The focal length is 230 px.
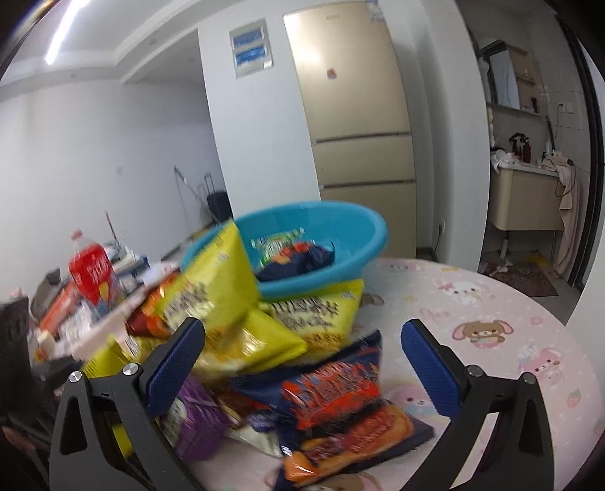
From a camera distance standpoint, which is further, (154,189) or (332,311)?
(154,189)

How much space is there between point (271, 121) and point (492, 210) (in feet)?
5.564

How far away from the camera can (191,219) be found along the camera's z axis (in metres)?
3.116

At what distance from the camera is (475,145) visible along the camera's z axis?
2.955 feet

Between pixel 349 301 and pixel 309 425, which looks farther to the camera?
pixel 349 301

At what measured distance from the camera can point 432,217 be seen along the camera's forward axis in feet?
5.268

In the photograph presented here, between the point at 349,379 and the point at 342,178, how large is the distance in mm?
1137

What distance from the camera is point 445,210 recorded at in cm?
128.8

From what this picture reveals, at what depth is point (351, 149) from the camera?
1078 millimetres

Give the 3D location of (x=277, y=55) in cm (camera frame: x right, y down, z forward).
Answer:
(-18.4, -148.9, 128.7)

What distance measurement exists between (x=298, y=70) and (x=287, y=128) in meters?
0.658

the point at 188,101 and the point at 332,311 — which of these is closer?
the point at 332,311

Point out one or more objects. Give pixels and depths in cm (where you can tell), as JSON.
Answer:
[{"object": "purple packet", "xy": [197, 419], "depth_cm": 14.2}, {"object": "red-labelled drink bottle", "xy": [92, 275]}]

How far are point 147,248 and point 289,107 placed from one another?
88.20 inches

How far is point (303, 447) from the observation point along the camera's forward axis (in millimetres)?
116

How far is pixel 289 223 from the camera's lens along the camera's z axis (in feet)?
1.741

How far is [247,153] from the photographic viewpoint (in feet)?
5.757

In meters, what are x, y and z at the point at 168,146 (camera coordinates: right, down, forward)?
(-1.810, -1.432, 2.550)
